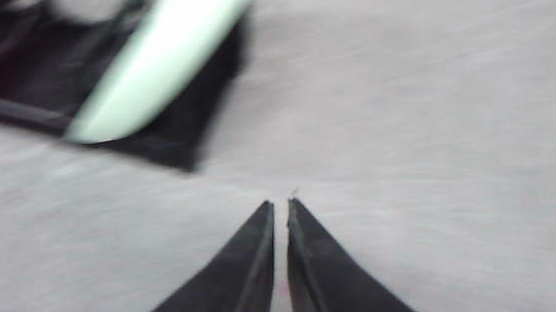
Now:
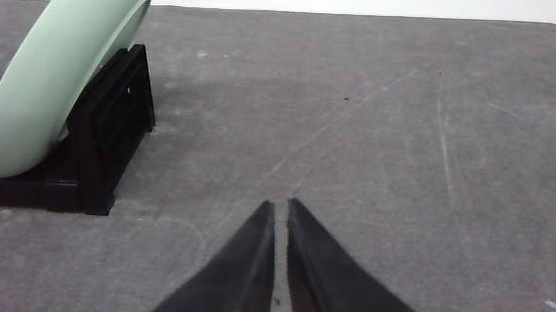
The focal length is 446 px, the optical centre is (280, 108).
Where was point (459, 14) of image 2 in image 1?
out of view
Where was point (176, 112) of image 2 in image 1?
[268, 52]
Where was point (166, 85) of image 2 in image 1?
[261, 11]
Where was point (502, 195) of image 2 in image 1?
out of view
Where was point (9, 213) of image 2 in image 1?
[111, 158]
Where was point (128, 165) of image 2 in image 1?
[220, 116]
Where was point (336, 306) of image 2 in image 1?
on the gripper
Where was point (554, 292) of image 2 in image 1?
out of view
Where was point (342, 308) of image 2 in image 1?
on the gripper
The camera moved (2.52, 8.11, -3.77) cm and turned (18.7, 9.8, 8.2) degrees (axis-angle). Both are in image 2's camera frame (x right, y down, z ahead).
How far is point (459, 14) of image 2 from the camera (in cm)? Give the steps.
In image 1: out of view, so can't triangulate
Estimated depth ~ 70.5 cm
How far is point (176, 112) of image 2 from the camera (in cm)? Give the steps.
In image 1: (268, 52)
Lens distortion: small
Corrected for the turn = (268, 52) rotated by (-18.7, -9.8, -8.2) degrees = (192, 207)
Parallax in y = 207 - 112 = 95 px
Pixels from centre = 207 - 108 = 99 px
Depth = (focal length * move down - pixels from centre * move ahead) / parallax = (446 * 8.11 - 99 * (-3.77)) / 95 = (3617.06 - (-373.23)) / 95 = 3990.29 / 95 = 42.0 cm
